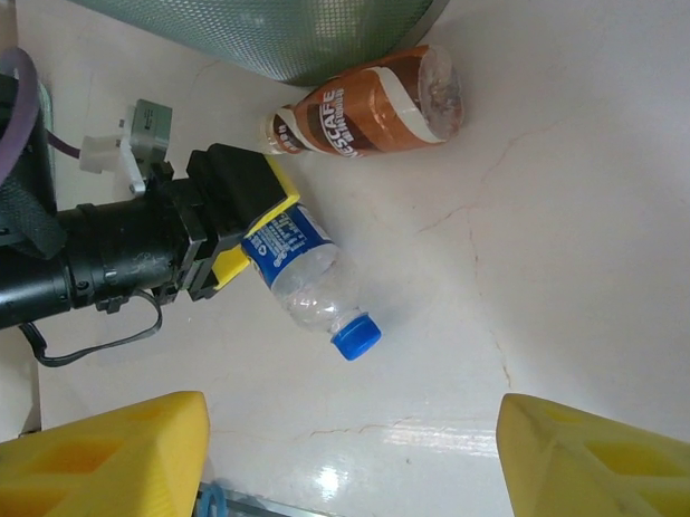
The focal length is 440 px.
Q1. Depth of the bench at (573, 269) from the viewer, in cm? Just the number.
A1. 25.3

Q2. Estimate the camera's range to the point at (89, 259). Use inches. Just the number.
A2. 9.2

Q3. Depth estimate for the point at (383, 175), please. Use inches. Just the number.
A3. 12.7

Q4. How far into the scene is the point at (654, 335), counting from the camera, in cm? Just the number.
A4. 23.2

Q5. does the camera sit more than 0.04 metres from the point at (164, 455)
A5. Yes

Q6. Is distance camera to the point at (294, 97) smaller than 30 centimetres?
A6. No

